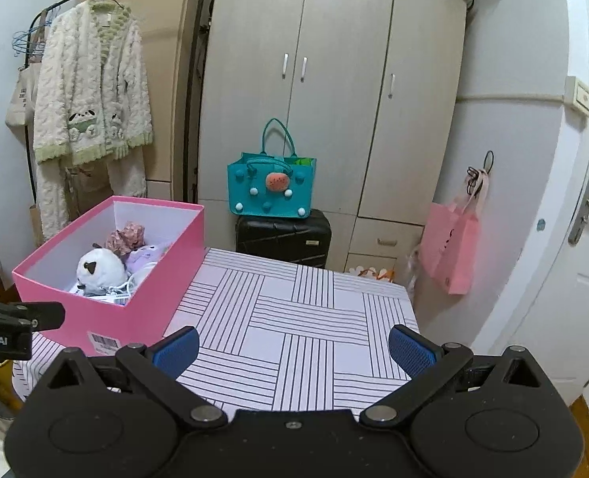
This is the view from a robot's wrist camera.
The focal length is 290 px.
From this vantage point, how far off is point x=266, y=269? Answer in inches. Approximately 21.8 inches.
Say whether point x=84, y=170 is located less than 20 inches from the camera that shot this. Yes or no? no
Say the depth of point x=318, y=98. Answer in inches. Somewhere near 42.0 inches.
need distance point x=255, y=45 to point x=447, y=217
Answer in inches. Straight line: 38.3 inches.
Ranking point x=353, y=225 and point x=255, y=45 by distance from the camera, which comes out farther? That would be point x=353, y=225.
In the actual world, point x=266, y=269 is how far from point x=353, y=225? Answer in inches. It comes to 32.7 inches.
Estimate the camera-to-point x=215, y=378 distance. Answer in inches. I'd estimate 12.6 inches.
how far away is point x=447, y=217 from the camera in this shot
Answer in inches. Roughly 38.9 inches.
